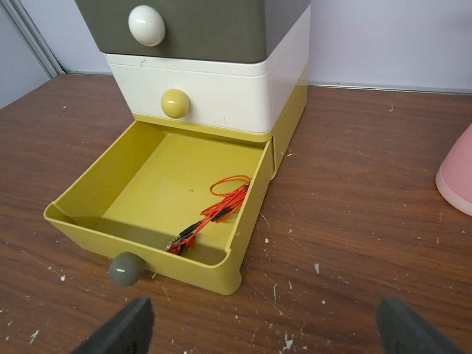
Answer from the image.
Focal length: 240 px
Q1. Sorting by position in the frame with the highest in the image listed first, which of the grey knob at <126, 268> or the yellow knob at <174, 100> comes first?
A1. the yellow knob

Q2. Suppose the arm on whichever side of the frame is closer handles the grey knob at <126, 268>. Is that the left-side arm?
A2. yes

